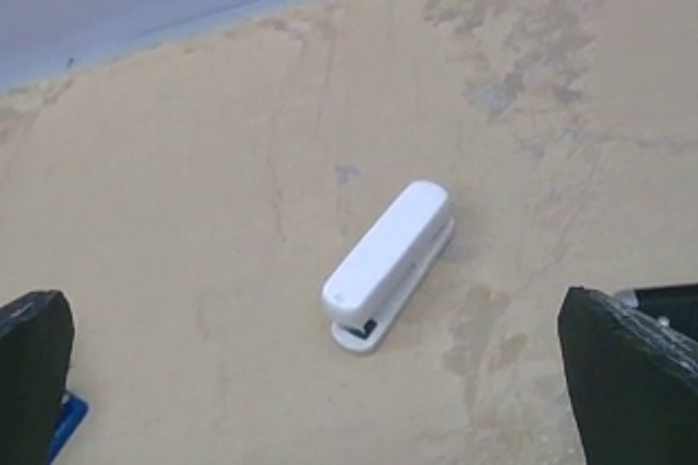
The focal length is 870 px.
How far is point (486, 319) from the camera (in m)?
0.496
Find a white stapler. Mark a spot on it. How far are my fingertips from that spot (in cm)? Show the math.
Where the fingertips would meet: at (310, 310), depth ≈ 14.9 cm
White stapler: at (389, 264), depth ≈ 47.7 cm
Ahead = object depth - fingertip depth = 47.7 - 14.9 = 32.8 cm
Right of the fingertips ≈ 4.1 cm
Down from the fingertips ≈ 1.4 cm
Total distance = √(ahead² + right² + down²) = √(32.8² + 4.1² + 1.4²) = 33.1 cm
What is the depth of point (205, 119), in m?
0.634
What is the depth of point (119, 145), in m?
0.639
